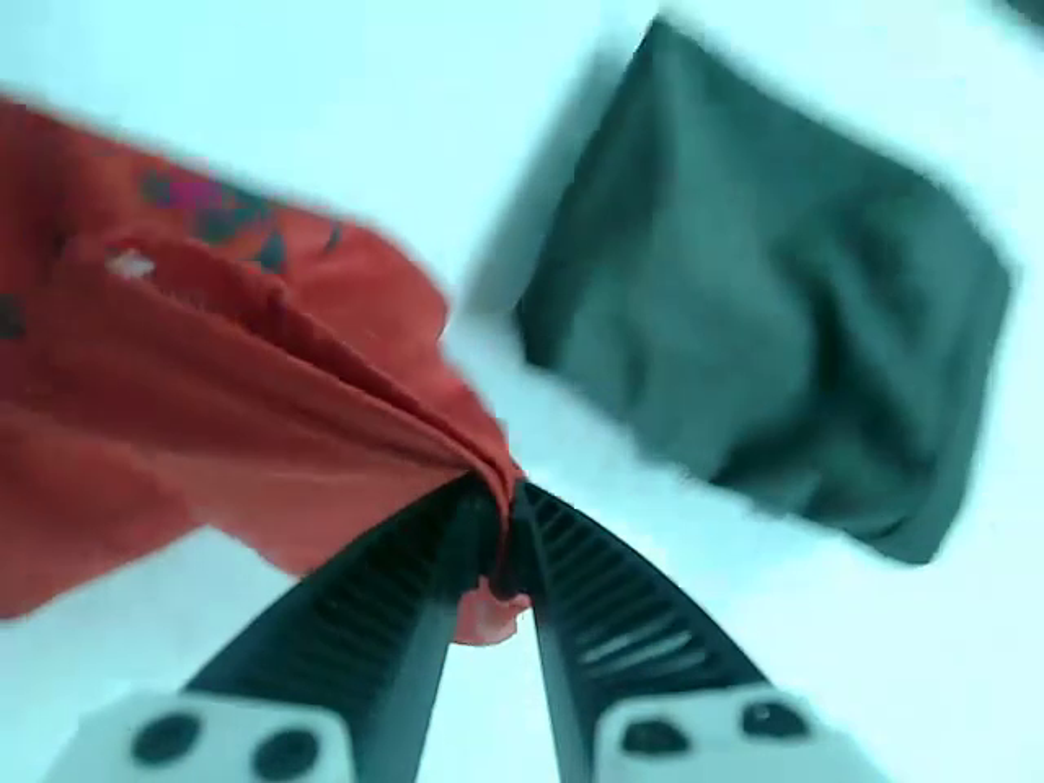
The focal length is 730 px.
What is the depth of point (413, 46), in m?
0.264
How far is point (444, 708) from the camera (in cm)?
24.7
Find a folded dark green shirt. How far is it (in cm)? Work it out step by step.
Pixel: (767, 327)
Opposite edges: (566, 189), (985, 410)
Size in pixels = √((985 - 566)² + (410 - 189)²) = 474 px
Actual size ≈ 17.6 cm
Distance from the camera = focal length × actual size / size in pixels = 730 × 17.6 / 474 = 27.1 cm
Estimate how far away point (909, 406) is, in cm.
25.9
